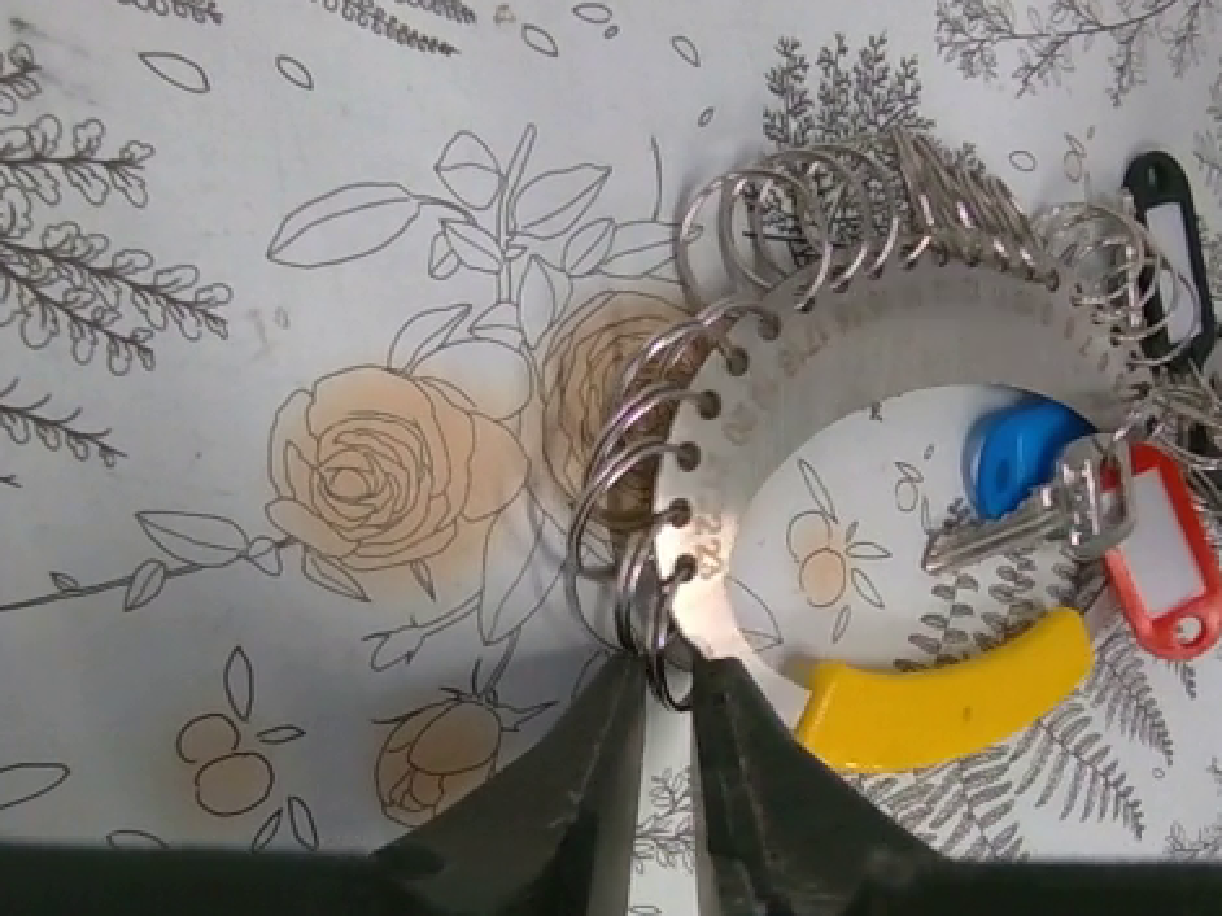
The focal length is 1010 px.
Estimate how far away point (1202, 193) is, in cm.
23.5
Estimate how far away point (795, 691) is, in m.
0.167
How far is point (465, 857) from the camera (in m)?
0.077
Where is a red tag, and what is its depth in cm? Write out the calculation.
Pixel: (1166, 577)
Edge pixels: (1108, 575), (1205, 533)
Apparent size = sqrt((1205 - 1108)^2 + (575 - 533)^2) = 106 px
Real size: about 2.2 cm
Depth = focal length * real size / apparent size = 1010 * 2.2 / 106 = 21.0 cm
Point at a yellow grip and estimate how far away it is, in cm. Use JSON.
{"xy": [867, 720], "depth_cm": 17.1}
